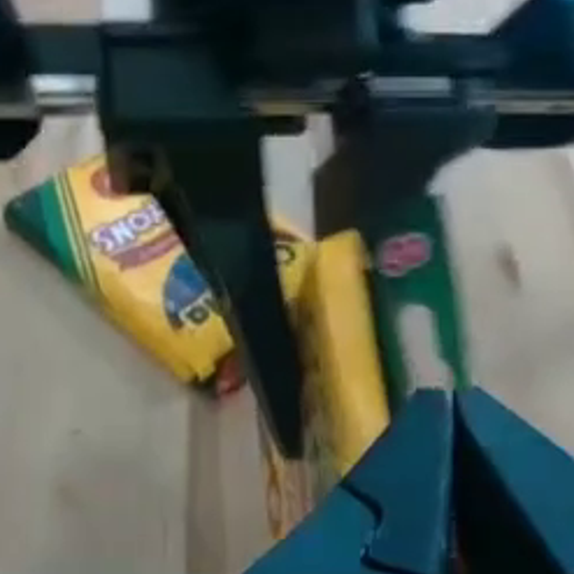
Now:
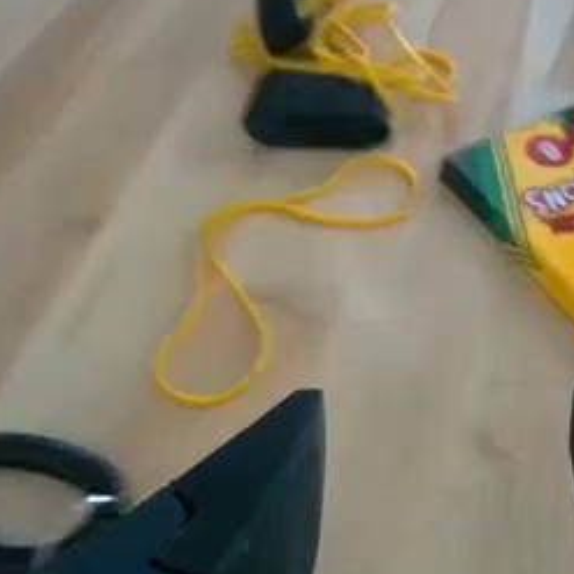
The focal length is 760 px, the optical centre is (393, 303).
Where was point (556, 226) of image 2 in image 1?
[123, 261]
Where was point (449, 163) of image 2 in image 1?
[13, 208]
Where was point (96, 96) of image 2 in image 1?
out of view
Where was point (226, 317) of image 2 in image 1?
out of view
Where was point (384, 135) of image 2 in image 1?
out of view
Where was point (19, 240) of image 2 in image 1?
out of view
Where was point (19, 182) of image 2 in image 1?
out of view
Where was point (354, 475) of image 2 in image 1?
out of view
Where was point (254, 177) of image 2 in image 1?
out of view
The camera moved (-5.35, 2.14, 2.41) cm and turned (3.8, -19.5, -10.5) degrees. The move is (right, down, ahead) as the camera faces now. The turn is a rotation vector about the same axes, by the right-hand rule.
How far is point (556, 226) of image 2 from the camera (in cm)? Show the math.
In image 1: (123, 261)
Lens distortion: small
Corrected for the turn = (123, 261) rotated by (-3.8, 19.5, 10.5) degrees = (398, 290)
Shift in x = 398 − 556 = -158 px
Pixels from centre = 398 − 393 = 5 px
Depth = (focal length × move right − pixels from centre × move ahead) ÷ shift = (760 × (-5.35) − 5 × 2.41) ÷ (-158) = (-4066 − 12.05) ÷ (-158) = -4078.05 ÷ (-158) = 25.8 cm
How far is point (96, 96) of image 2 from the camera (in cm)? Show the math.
In image 1: out of view, so can't triangulate
Depth by eye ≈ 30.7 cm
